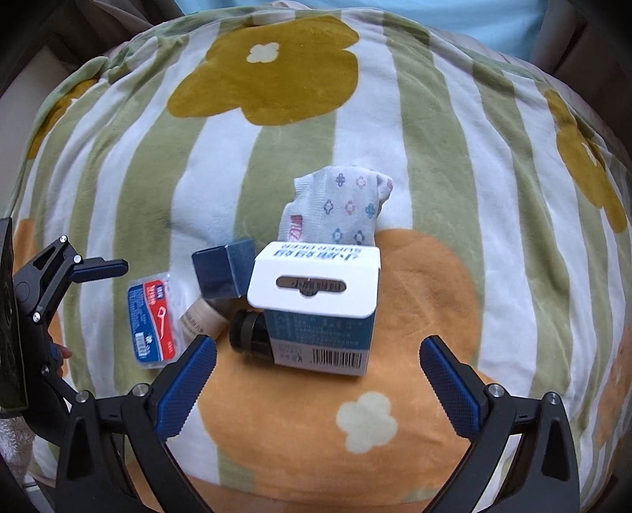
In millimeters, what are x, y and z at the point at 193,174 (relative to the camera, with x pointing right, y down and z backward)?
(-109, -83, -181)

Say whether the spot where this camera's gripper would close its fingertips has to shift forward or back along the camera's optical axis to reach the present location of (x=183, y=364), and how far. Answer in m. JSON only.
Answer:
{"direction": "back", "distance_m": 0.051}

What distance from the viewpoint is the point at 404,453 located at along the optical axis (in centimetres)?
13.3

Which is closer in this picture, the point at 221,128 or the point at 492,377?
the point at 492,377

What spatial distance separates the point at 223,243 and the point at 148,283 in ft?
0.251

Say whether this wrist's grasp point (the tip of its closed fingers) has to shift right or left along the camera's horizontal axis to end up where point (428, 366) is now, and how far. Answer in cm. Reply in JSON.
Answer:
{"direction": "right", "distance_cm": 5.0}

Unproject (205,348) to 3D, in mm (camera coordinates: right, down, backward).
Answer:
(-50, 36, -94)

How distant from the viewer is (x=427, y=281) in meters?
0.163

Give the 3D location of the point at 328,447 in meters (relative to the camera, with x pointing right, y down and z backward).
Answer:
(0.008, 0.133, -0.141)

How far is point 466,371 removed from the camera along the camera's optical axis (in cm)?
7.2

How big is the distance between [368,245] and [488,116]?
0.264 m

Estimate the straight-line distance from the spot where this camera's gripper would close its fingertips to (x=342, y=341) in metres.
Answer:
0.016

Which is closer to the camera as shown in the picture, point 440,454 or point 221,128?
point 440,454

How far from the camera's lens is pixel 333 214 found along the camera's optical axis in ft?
0.447

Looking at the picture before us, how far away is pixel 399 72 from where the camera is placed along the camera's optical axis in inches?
7.67

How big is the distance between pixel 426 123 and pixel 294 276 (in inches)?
7.89

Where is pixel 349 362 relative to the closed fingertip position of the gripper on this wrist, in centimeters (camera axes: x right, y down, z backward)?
(1.9, 2.4, -1.4)

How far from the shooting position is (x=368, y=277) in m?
0.110

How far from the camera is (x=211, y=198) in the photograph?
7.05 inches

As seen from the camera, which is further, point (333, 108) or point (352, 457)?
point (333, 108)

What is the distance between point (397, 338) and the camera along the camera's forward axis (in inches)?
6.37

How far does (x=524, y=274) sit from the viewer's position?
0.162 m

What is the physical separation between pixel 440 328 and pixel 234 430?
18.0cm

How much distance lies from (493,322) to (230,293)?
203 millimetres

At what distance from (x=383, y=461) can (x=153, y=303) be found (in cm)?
22.0
